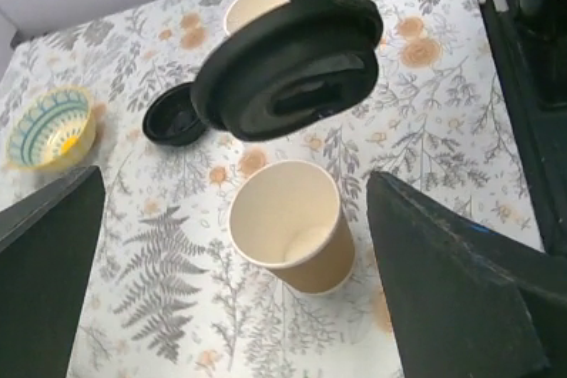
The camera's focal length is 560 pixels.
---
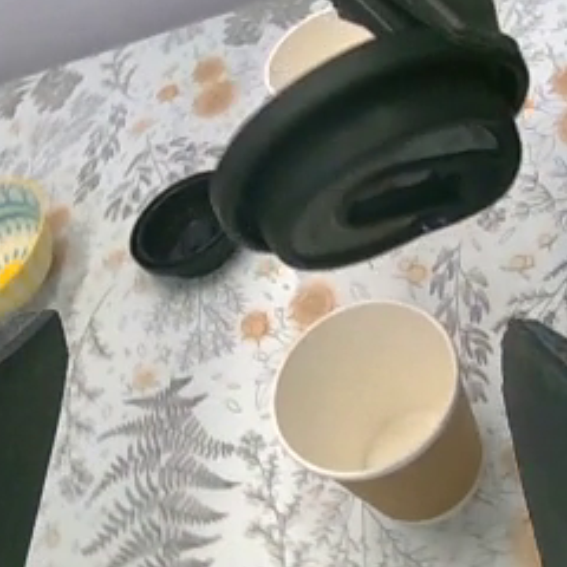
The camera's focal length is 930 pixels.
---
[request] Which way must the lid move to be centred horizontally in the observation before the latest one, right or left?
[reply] right
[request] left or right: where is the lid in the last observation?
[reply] left
